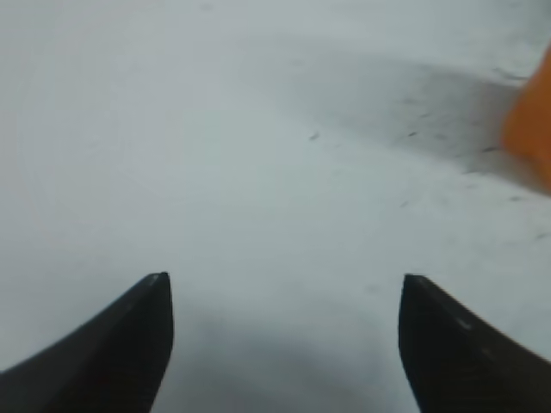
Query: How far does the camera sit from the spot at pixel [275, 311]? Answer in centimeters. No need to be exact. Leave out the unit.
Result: 19
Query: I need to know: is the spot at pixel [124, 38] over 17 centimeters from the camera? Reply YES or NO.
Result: YES
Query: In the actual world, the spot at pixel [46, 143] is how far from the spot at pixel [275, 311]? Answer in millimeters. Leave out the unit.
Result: 166
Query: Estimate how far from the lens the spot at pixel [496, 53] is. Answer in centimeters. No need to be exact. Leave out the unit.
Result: 23
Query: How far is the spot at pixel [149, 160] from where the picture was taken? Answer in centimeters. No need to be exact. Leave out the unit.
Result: 23
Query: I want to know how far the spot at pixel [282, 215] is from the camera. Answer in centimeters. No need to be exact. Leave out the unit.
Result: 21
